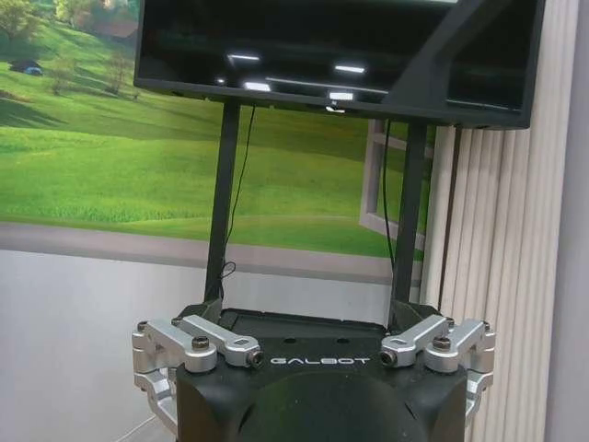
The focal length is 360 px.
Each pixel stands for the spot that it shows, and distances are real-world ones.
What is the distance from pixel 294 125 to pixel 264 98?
10.18 inches

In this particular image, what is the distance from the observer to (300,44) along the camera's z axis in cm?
86.4

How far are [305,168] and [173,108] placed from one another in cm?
44.2

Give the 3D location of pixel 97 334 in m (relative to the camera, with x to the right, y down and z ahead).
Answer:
(-0.593, 0.342, 1.104)

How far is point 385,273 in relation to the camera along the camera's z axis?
1144 millimetres

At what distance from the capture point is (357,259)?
3.732 feet

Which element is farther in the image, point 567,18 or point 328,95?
point 567,18

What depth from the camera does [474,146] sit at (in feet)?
3.309

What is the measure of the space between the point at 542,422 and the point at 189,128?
1.346m

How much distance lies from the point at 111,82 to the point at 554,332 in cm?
150.9

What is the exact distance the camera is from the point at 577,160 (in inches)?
40.10

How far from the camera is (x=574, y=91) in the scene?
1046 millimetres

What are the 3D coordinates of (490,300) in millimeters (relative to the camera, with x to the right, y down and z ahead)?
(568, 217, 1012)

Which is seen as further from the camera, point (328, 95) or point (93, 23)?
point (93, 23)

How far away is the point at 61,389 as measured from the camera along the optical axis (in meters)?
1.103

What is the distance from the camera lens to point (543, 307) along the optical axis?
3.331ft

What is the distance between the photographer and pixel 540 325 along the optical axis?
1.016 m

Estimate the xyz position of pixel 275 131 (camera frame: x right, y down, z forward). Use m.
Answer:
(-0.043, -0.287, 1.114)

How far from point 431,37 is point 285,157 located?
0.502 m

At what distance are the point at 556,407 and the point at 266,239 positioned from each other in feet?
3.145

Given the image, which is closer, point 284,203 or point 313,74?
point 313,74
